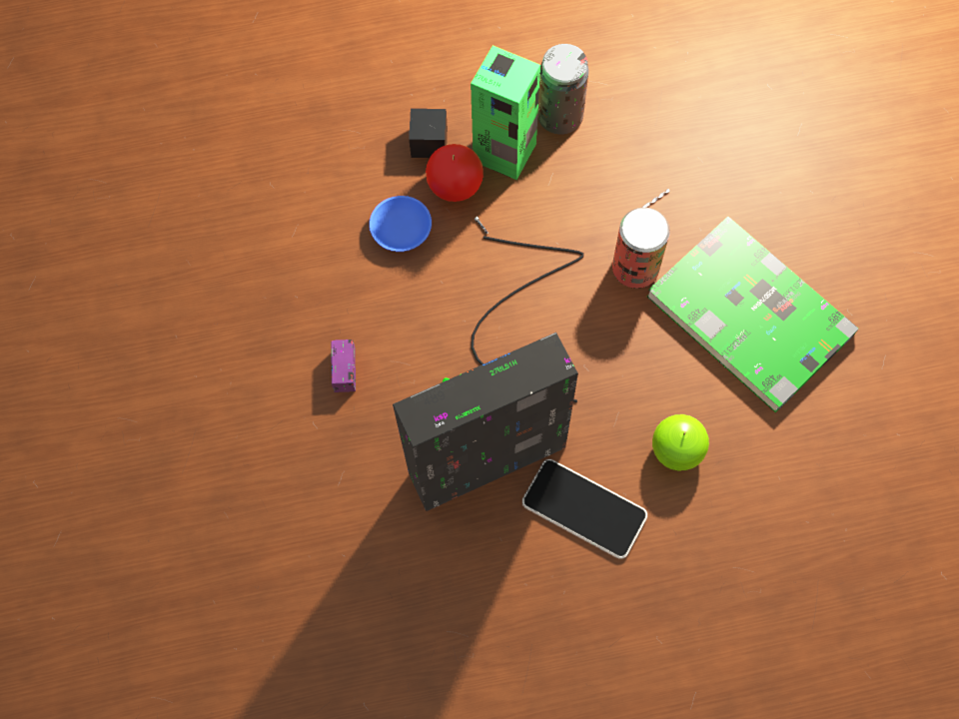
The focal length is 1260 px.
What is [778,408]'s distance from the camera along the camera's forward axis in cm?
168.8

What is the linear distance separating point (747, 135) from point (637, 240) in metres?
0.32

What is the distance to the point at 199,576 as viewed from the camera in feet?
5.30

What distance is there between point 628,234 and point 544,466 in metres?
0.32

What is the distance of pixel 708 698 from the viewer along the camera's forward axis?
1.55 meters

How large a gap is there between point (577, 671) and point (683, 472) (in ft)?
0.97

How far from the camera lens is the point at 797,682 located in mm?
1559

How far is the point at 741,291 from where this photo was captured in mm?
1726

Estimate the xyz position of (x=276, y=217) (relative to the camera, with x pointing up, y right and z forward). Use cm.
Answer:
(20.3, -29.0, 180.3)

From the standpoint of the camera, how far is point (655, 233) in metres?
1.65

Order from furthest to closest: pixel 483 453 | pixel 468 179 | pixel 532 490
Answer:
pixel 468 179, pixel 532 490, pixel 483 453

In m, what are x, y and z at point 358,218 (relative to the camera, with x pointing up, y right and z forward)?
(0.202, -0.173, 1.801)

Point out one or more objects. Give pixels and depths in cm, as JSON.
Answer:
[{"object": "bowl", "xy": [401, 223], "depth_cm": 179.3}, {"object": "book", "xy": [751, 314], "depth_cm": 171.3}]

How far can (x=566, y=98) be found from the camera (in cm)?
175.2

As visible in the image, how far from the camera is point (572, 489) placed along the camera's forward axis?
1643mm

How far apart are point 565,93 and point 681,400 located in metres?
0.45

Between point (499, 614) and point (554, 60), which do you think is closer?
point (499, 614)

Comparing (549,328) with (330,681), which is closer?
(330,681)
